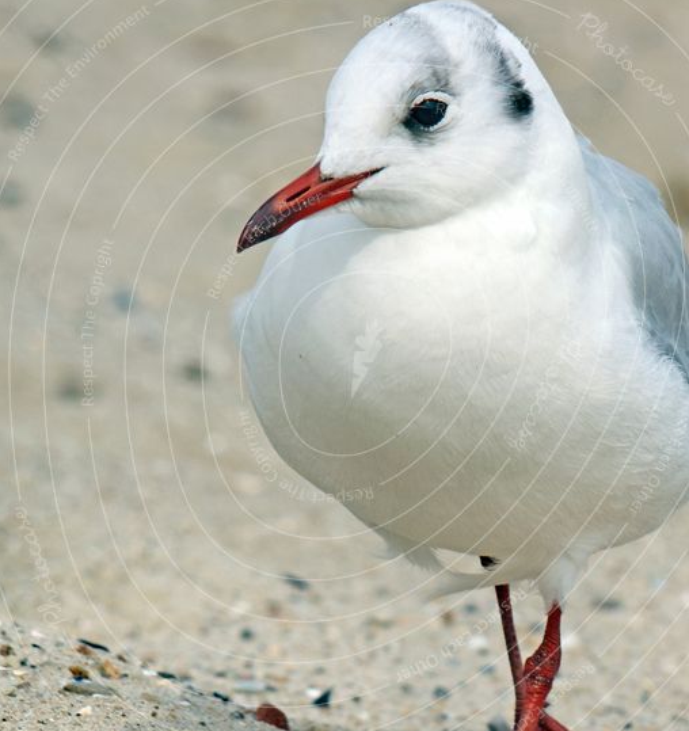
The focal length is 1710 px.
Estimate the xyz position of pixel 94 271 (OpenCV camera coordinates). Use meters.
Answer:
(-1.38, -0.52, 9.52)

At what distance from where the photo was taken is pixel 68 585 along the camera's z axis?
260 inches

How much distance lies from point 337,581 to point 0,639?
229cm

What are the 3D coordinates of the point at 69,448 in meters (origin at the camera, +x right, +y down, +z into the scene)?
(-1.23, 0.37, 7.68)

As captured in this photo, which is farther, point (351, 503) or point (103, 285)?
point (103, 285)

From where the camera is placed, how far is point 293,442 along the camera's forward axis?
14.9 ft

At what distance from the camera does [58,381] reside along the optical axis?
824 cm

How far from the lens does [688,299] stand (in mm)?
5188

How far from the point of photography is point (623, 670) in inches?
264

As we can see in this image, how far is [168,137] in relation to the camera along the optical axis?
1068 centimetres

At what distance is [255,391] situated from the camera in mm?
4561

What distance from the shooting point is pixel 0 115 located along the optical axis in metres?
10.7

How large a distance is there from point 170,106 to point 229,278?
1986 millimetres

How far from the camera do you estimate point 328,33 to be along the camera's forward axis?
1135 centimetres

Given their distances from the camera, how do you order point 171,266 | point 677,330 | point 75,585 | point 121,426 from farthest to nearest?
point 171,266, point 121,426, point 75,585, point 677,330

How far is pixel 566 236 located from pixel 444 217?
32 centimetres

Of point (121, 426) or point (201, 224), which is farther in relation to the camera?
point (201, 224)

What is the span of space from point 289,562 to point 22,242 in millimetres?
3150

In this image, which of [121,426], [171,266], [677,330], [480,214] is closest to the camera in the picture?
[480,214]

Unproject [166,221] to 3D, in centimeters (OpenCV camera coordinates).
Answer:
(-104, -84, 1006)

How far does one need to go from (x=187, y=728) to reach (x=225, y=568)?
2225 millimetres

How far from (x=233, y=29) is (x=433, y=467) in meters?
7.63

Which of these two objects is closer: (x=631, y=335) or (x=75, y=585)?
(x=631, y=335)
